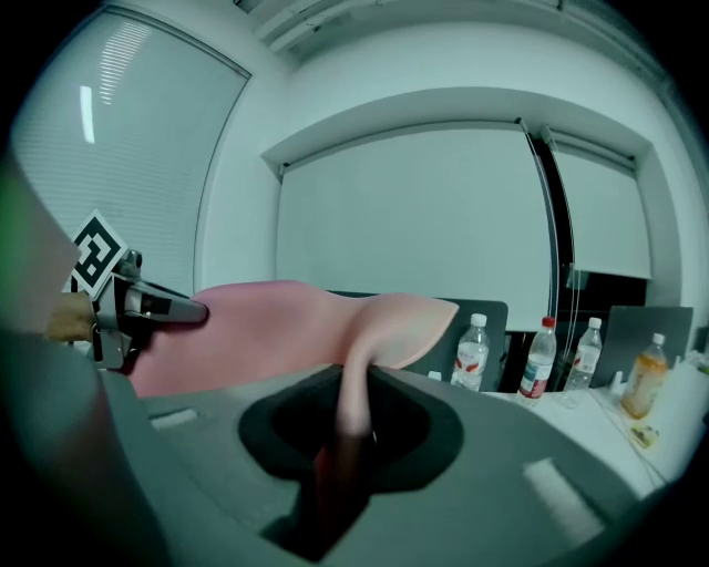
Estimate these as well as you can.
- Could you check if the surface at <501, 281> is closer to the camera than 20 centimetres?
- no
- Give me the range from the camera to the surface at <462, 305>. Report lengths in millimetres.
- 355 millimetres
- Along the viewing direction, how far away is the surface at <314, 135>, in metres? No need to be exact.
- 0.67 metres
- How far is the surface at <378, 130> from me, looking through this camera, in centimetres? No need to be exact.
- 62 centimetres
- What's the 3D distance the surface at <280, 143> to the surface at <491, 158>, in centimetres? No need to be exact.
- 100 centimetres
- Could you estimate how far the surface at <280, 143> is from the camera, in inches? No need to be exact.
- 28 inches
